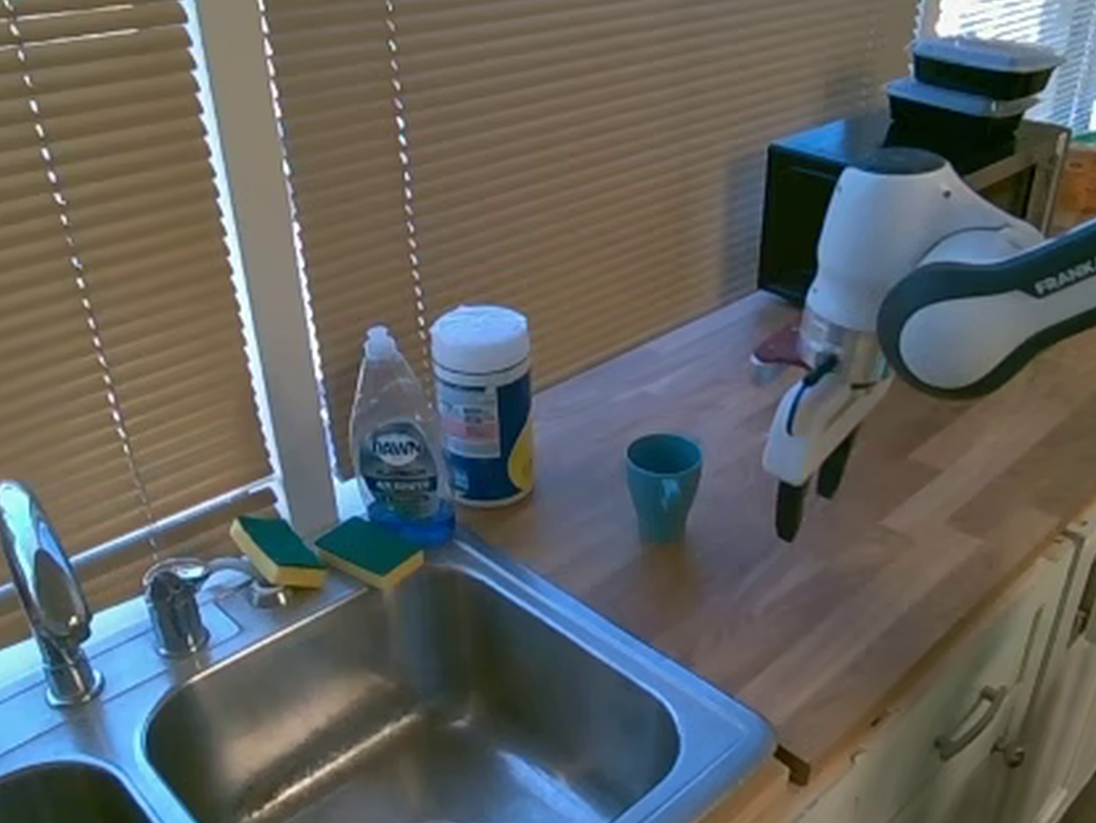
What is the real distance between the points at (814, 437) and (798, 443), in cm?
1.4
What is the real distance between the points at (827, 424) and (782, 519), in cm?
11.8
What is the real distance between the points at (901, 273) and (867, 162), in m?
0.088
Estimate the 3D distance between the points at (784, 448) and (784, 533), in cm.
13.3
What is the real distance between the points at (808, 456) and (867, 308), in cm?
12.7
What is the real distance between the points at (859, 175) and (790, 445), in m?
0.216
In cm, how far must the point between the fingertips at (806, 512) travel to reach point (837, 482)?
4.5
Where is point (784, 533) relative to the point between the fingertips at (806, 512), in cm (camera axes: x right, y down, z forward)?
-2.7, 1.7, -3.6
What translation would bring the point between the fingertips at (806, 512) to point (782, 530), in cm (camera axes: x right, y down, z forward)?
-3.0, 1.4, -3.6
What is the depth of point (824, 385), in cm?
86.3
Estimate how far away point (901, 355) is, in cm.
74.2
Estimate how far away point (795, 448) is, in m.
0.856
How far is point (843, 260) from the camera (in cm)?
82.1
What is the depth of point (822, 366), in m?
0.853
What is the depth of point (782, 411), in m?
0.854
